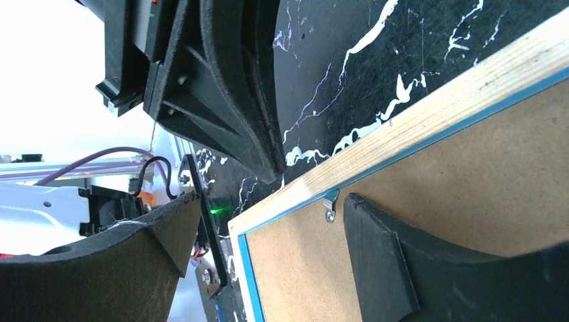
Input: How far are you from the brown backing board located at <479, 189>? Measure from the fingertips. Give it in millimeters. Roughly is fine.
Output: 90
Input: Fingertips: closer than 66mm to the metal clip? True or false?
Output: True
